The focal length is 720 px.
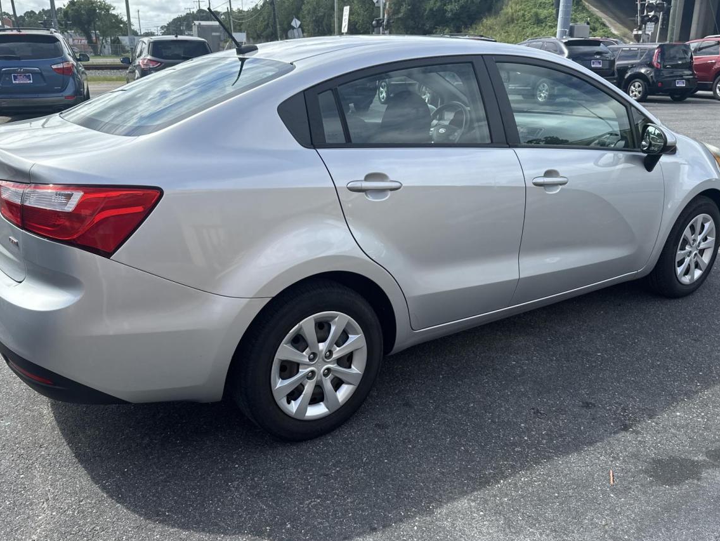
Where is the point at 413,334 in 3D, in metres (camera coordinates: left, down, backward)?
(-0.25, 0.30, -3.34)

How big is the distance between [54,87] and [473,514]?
11621 mm

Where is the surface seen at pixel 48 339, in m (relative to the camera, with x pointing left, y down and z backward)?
(1.10, 0.24, -2.52)

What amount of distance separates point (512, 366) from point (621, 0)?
6734 centimetres

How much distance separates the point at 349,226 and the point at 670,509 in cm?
163

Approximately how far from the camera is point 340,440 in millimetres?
3109

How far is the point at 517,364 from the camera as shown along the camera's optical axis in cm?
383

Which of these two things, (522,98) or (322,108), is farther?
(522,98)

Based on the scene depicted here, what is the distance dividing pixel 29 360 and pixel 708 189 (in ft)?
13.3

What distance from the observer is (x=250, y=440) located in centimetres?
308

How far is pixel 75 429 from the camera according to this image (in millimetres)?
3145

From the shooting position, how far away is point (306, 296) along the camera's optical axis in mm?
2831

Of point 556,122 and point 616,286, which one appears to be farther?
point 616,286

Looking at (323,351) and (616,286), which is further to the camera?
(616,286)

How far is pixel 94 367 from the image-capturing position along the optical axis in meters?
2.55

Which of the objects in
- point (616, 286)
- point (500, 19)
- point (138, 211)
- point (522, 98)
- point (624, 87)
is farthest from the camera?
point (500, 19)

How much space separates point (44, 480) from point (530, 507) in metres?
1.88

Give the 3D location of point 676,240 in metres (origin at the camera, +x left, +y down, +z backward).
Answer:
(-1.97, -0.18, -4.50)

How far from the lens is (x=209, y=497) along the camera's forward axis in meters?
2.70

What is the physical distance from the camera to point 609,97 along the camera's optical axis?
408 centimetres

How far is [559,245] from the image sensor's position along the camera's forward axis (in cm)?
376

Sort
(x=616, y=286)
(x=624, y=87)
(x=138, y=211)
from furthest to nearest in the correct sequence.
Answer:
(x=624, y=87)
(x=616, y=286)
(x=138, y=211)

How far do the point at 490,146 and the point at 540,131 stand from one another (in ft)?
1.32
